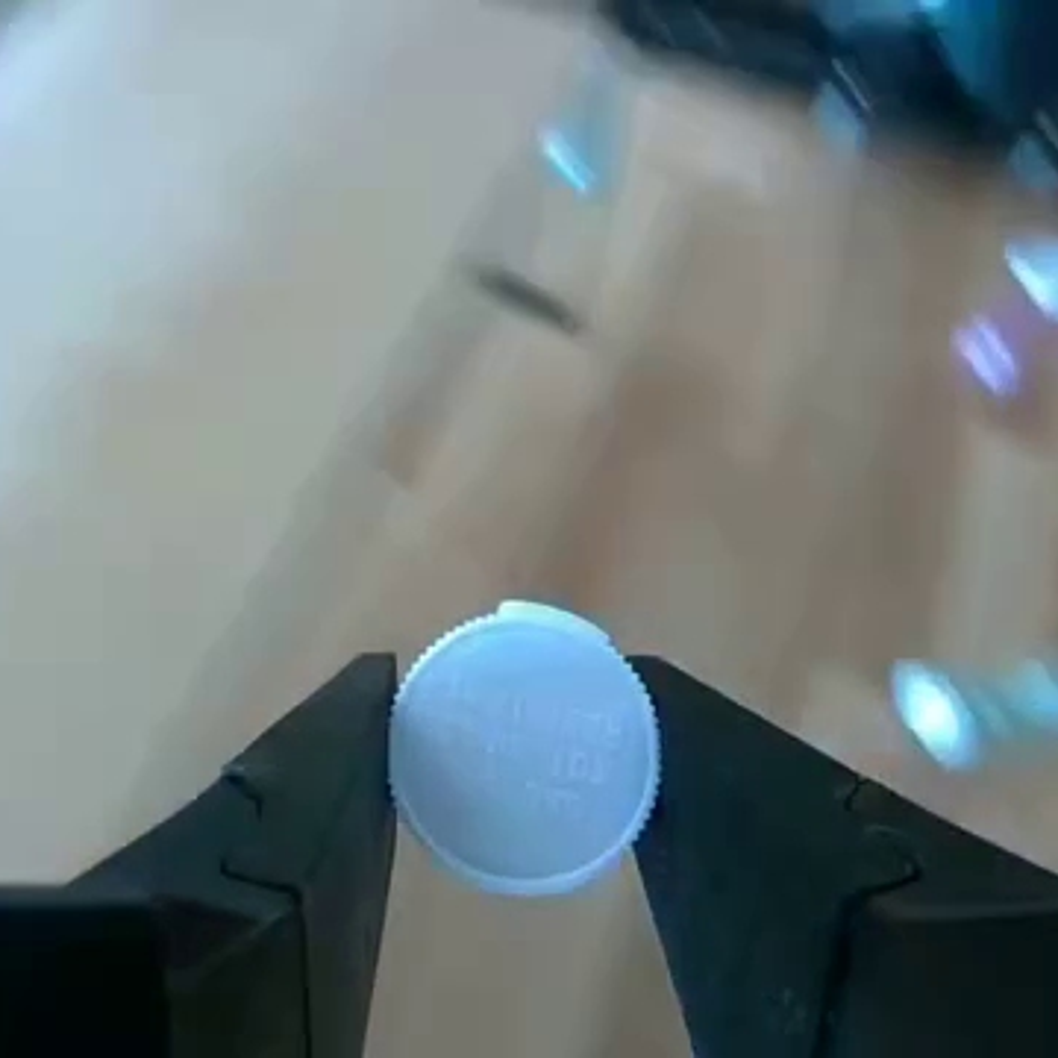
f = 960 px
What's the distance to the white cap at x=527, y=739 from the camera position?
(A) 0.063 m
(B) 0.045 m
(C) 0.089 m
C
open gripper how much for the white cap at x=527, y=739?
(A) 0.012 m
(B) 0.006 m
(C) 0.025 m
C
